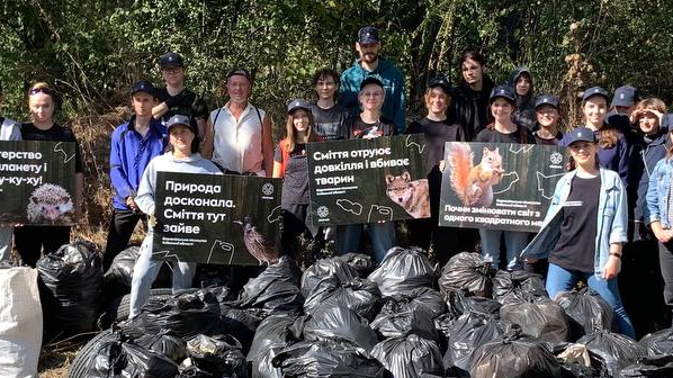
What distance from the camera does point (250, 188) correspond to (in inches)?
330

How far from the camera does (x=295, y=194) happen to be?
9.11 m

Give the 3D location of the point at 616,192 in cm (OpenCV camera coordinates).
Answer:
(189, 3, 781)

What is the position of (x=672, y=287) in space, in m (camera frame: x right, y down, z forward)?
(2.27, 0.67, 7.81)

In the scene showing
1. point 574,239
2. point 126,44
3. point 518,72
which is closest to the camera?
point 574,239

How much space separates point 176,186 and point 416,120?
2.31 metres

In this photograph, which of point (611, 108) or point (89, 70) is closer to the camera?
point (611, 108)

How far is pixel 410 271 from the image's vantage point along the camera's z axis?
27.2 ft

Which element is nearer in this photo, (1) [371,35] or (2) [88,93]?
(1) [371,35]

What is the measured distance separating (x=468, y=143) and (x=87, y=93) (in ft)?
19.6

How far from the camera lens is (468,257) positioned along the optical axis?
849cm

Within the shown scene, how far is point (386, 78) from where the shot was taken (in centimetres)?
965

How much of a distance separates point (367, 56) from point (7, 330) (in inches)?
178

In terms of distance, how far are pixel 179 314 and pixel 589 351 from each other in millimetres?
2513

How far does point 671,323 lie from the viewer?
824 cm

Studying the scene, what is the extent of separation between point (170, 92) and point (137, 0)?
14.4 ft

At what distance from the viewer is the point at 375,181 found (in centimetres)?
891

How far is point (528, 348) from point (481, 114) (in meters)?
3.36

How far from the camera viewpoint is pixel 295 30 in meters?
12.9

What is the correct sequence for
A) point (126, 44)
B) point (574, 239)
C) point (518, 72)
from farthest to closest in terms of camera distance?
point (126, 44)
point (518, 72)
point (574, 239)

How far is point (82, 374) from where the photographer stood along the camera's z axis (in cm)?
645

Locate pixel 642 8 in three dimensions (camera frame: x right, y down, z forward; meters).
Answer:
(3.37, -1.99, 12.83)

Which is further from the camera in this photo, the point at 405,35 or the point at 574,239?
the point at 405,35
